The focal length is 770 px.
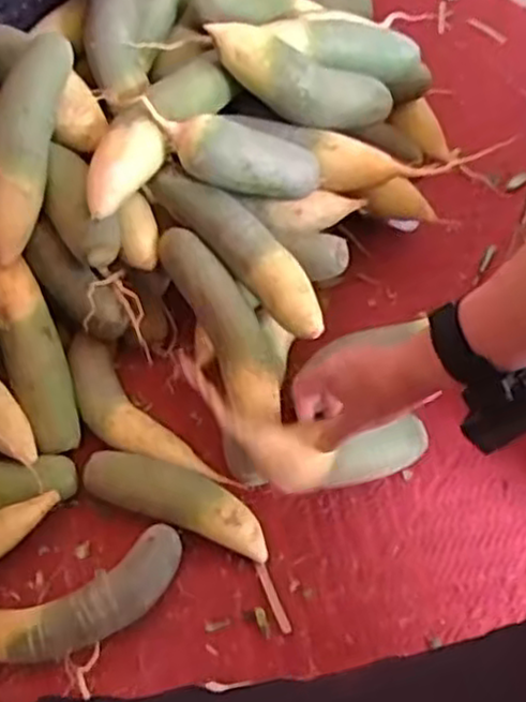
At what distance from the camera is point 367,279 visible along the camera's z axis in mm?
887

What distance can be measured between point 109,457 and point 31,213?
0.243m

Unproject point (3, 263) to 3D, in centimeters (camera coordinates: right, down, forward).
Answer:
(-25.4, -8.5, 75.0)

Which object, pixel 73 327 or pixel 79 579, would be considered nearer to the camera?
pixel 79 579

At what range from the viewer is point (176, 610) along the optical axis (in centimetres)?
67.5

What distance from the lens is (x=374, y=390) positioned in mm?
577

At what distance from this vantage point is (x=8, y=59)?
82.4cm

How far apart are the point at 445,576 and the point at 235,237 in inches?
14.35

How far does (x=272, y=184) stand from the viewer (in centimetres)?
76.1

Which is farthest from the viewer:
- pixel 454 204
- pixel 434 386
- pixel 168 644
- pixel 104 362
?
pixel 454 204

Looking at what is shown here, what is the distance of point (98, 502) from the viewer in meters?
0.727

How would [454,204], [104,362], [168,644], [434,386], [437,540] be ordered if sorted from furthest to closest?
[454,204], [104,362], [437,540], [168,644], [434,386]

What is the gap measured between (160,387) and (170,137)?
0.813 feet

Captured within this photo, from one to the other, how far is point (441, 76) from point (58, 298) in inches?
24.73

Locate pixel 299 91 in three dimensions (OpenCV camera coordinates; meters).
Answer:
(0.035, -0.255, 0.785)

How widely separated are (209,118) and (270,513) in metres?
0.374

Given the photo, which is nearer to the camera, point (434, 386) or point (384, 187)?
point (434, 386)

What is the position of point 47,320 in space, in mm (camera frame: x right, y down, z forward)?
(-208, -28, 740)

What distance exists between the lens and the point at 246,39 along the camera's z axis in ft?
2.532

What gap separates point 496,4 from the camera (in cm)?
120.8

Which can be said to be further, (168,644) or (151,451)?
(151,451)

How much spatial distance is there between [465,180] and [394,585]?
0.523 meters

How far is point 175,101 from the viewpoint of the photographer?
0.779 m
